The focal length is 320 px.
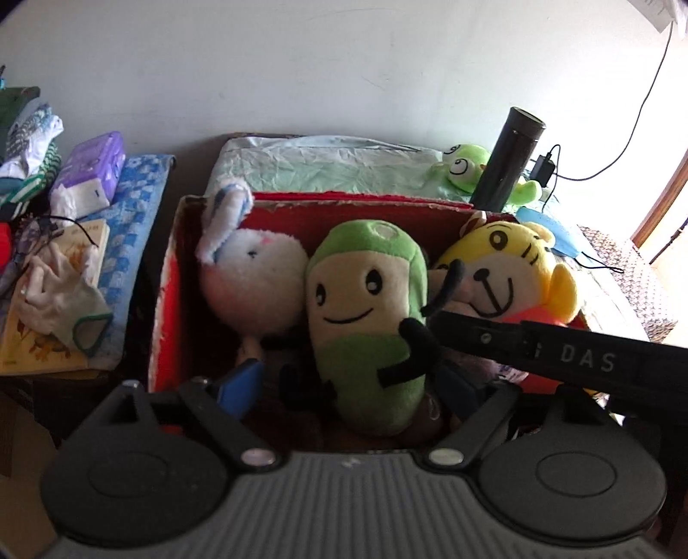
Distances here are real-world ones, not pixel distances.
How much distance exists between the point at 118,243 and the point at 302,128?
1.370 ft

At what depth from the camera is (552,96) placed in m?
0.586

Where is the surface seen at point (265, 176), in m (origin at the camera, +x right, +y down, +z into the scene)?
(-0.138, -0.169, 0.461)

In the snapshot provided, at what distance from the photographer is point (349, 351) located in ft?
0.564

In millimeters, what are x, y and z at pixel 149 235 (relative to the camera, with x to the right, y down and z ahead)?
(-277, -68, 365)

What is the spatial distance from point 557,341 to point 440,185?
51.0cm

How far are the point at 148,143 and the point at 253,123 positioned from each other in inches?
9.11

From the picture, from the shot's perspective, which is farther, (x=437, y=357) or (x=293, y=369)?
(x=293, y=369)

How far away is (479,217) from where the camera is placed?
0.269 metres

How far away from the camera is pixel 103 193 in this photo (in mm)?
337

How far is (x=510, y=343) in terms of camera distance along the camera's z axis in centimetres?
12.1

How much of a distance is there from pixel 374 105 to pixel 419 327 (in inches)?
22.57

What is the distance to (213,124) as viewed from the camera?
531 millimetres

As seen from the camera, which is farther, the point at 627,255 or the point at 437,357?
the point at 627,255

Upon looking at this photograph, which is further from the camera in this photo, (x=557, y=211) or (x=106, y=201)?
(x=557, y=211)

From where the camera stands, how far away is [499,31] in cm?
45.7

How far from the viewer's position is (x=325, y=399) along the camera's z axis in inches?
6.93
